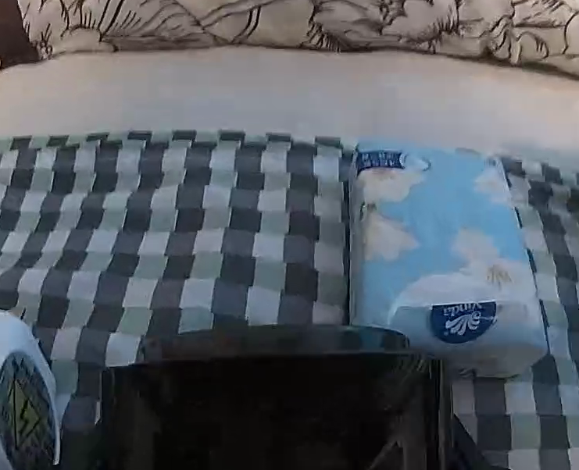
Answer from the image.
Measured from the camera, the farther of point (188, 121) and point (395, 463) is point (188, 121).
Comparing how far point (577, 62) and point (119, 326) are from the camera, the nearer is point (119, 326).
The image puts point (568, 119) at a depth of 226 millimeters.
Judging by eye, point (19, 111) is 217 millimeters from the camera.
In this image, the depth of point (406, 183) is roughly 139 millimeters.
